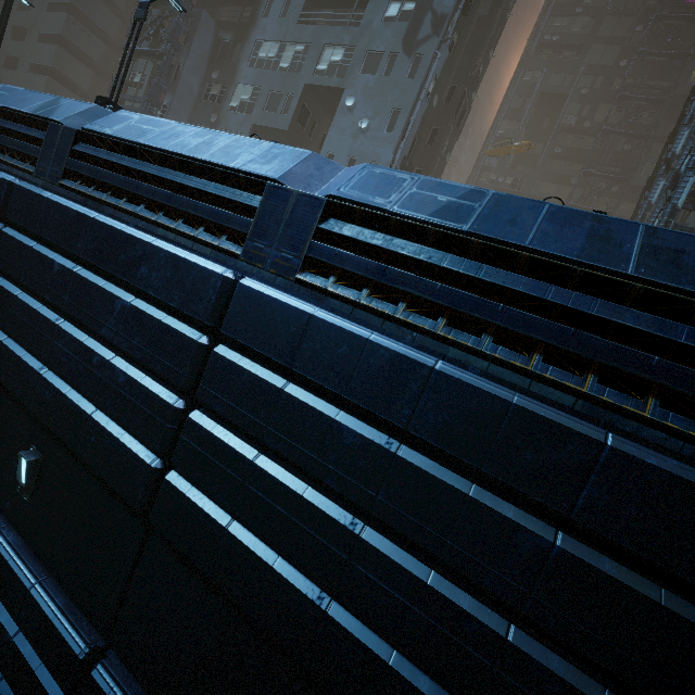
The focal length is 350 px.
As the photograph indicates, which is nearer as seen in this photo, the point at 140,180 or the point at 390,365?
the point at 390,365

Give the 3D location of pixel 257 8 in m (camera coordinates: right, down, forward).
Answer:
(-6.06, -22.95, 23.50)

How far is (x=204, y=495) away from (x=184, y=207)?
14.2 ft

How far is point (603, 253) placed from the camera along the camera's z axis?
3.47m

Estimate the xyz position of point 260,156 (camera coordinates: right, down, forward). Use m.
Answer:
(-1.36, -2.97, 5.42)

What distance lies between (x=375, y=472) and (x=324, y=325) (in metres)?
1.67

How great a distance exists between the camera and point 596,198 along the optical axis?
122 ft

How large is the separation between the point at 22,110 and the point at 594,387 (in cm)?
1212

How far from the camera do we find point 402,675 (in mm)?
3330

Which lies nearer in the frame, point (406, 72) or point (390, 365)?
point (390, 365)

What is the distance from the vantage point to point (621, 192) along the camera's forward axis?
35.0 meters

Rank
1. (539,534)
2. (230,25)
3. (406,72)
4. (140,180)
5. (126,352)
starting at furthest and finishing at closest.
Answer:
1. (230,25)
2. (406,72)
3. (140,180)
4. (126,352)
5. (539,534)

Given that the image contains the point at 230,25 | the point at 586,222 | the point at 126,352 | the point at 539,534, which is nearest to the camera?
the point at 539,534

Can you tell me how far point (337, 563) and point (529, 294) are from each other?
3.43 m

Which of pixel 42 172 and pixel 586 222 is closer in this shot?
pixel 586 222

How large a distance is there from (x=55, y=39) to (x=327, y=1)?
1211 inches

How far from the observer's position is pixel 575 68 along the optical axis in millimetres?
38031

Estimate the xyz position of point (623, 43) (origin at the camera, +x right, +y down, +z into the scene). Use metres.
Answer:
(28.90, -31.74, 36.34)

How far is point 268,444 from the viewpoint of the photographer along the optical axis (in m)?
4.09

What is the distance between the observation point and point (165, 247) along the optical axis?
16.5 ft

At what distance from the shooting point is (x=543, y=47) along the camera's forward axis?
40062 millimetres

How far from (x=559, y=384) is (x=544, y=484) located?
1.52 m

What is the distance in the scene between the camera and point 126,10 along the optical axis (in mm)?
36031
